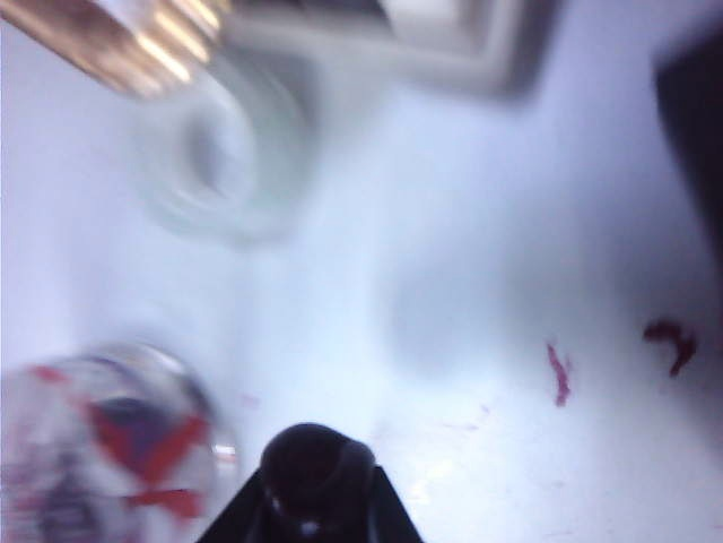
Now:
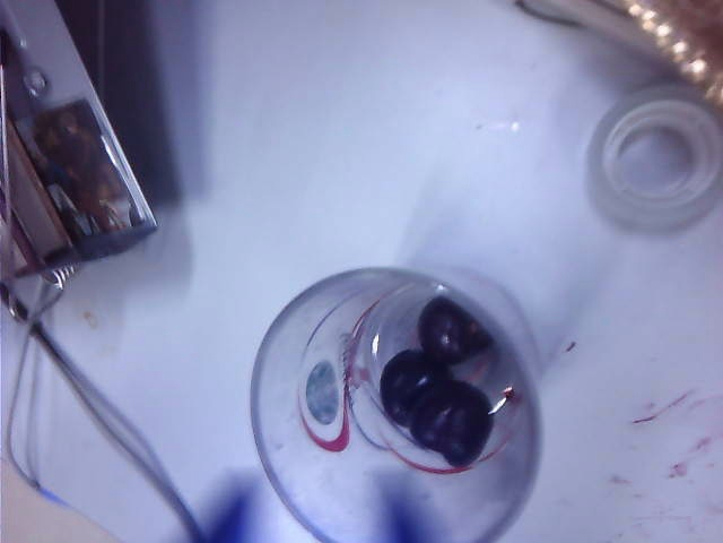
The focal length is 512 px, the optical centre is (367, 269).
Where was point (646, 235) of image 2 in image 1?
[271, 248]
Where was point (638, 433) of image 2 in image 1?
hidden
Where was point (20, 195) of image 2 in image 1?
out of view
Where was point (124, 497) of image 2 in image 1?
out of view
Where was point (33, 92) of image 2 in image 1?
out of view
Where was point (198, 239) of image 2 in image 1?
out of view
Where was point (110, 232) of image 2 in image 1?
out of view
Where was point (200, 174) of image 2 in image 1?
out of view
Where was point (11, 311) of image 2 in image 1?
out of view
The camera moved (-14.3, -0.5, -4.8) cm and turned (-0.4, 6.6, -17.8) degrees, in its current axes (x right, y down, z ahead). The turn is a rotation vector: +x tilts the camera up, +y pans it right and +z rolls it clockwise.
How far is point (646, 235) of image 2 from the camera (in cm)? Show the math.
Match in image 1: (271, 248)
Lens distortion: small
Without the rotation = (271, 248) rotated by (0.4, -6.6, 17.8) degrees = (221, 205)
Disparity in x = 221 - 646 = -425 px
Pixels from centre = 221 - 367 = -146 px
Depth = (focal length * move right - pixels from centre * move ahead) / disparity = (512 * (-14.3) - (-146) * (-4.8)) / (-425) = (-7321.6 - 700.8) / (-425) = -8022.4 / (-425) = 18.9 cm
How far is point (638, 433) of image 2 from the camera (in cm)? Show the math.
Match in image 1: hidden, so can't triangulate
Depth by eye ~ 19.5 cm
